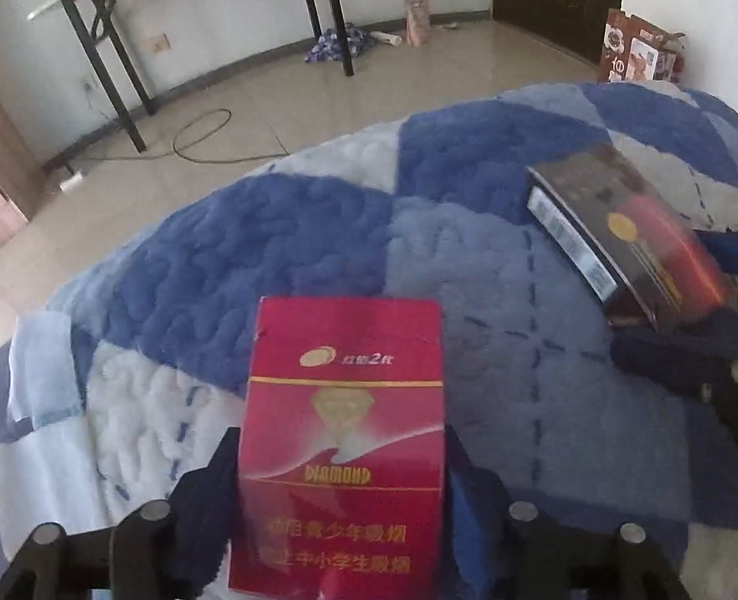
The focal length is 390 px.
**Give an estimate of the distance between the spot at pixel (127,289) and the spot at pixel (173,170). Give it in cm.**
115.5 cm.

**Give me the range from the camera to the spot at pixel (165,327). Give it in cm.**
12.6 cm.

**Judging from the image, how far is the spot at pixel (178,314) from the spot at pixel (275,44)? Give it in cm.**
180.1 cm.

